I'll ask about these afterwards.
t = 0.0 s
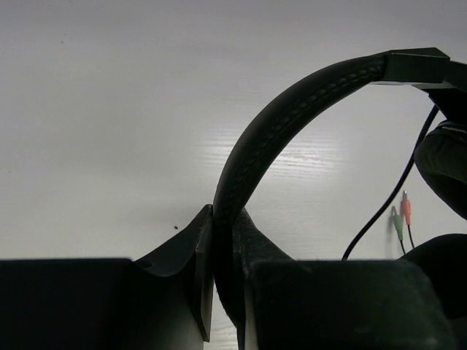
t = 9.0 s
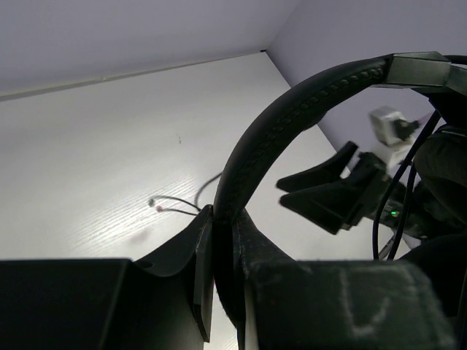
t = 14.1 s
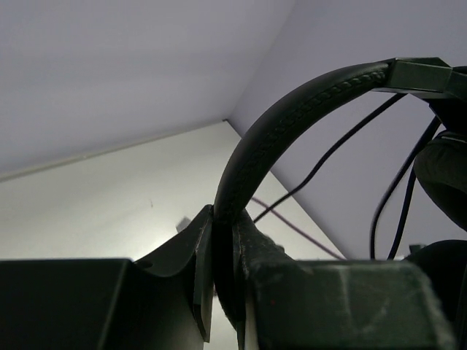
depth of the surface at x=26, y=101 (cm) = 53.4
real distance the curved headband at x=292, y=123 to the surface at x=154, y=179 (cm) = 72.5
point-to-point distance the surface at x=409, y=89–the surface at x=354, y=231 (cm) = 86.6
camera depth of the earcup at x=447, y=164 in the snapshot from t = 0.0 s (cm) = 12.4
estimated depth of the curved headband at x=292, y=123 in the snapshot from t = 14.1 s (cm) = 10.9
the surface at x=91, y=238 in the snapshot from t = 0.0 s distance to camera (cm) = 31.0
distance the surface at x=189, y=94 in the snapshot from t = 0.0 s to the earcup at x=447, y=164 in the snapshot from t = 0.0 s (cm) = 28.8
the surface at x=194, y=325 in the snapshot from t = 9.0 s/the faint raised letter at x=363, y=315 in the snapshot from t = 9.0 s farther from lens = surface at x=194, y=325 in the snapshot from t = 9.0 s
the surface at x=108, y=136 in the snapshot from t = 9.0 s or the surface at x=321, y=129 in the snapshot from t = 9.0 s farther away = surface at x=321, y=129 in the snapshot from t = 9.0 s
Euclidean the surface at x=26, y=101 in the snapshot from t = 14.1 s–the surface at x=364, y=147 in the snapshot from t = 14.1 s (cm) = 80.3
